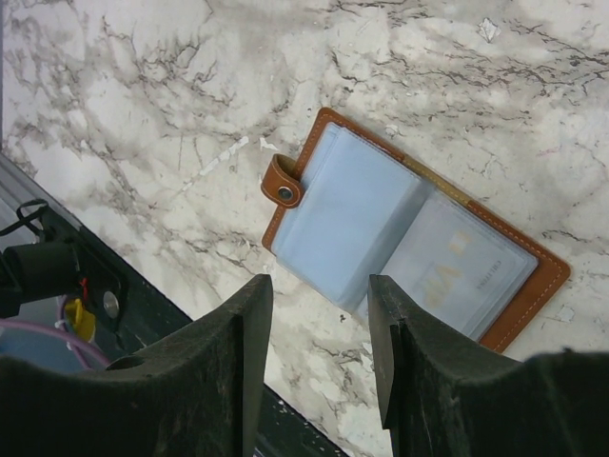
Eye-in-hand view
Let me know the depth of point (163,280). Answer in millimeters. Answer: I'd estimate 400 mm.
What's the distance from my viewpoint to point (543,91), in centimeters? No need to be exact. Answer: Around 18 cm.
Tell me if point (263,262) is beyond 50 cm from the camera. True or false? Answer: False
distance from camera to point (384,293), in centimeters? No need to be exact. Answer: 12 cm, roughly.
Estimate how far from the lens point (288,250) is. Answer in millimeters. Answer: 264 mm.
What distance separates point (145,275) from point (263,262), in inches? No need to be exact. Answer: Just about 7 in.
